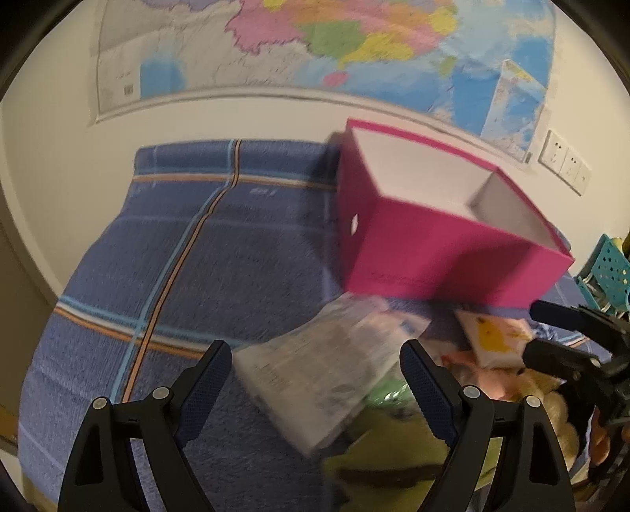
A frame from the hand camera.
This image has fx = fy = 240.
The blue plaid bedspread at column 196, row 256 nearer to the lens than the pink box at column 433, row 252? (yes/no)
no

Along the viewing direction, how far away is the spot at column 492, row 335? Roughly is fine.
about 19 cm

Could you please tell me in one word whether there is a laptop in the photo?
No

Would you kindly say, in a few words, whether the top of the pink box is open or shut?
It is open.

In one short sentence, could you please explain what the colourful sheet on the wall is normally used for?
It is a map, normally used for finding places and learning geography.

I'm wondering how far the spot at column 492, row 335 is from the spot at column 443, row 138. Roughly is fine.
about 33 cm

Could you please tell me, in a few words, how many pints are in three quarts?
Six pints

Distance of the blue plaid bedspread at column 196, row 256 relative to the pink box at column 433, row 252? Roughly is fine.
about 23 cm

